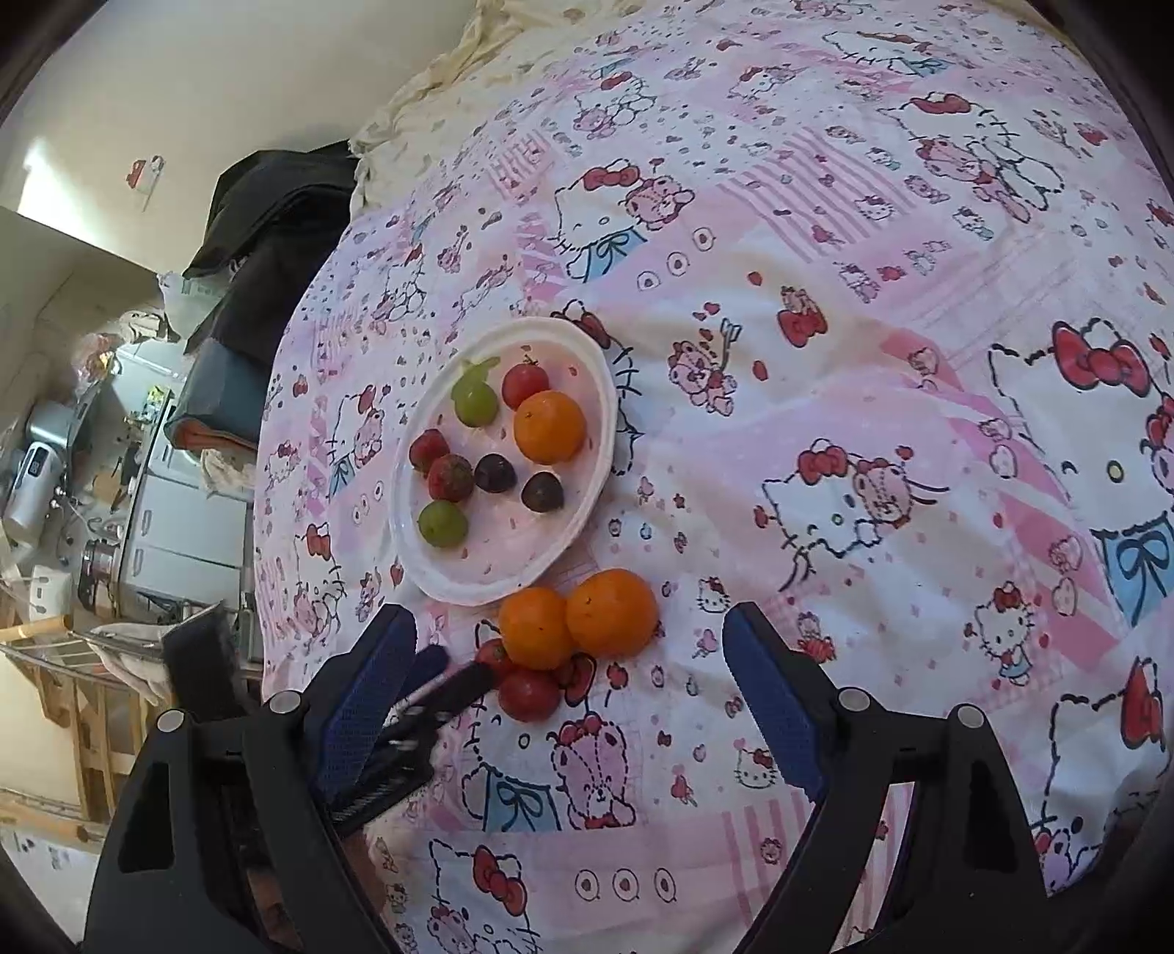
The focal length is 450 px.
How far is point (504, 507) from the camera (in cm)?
30.1
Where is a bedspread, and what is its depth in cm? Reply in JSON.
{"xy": [880, 368], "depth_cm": 16.1}
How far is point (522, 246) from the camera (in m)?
0.350
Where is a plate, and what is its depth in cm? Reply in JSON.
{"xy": [587, 500], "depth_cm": 23.8}
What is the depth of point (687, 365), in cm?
23.5
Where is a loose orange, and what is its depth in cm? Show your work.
Position in the image: (580, 617)
Edges: (565, 614), (658, 614)
Apparent size = 658 - 565 = 93 px
Physical size: about 4.3 cm
Distance = focal length * physical size / apparent size = 450 * 4.3 / 93 = 20.8 cm
